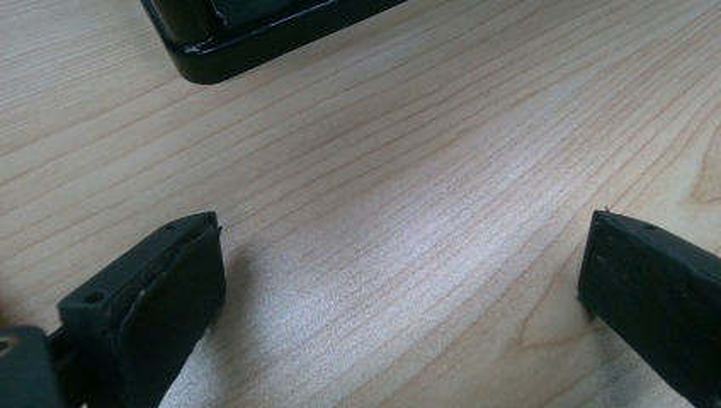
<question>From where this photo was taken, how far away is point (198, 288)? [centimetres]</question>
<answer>It's about 7.5 cm away.</answer>
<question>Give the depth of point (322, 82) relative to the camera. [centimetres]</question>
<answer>The depth is 13.0 cm.</answer>
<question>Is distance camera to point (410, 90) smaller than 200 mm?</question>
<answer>yes</answer>
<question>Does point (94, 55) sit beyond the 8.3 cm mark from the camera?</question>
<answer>yes</answer>
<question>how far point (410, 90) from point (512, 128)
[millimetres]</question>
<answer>They're about 36 mm apart.</answer>
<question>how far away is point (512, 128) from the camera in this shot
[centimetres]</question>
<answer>It's 11.9 cm away.</answer>
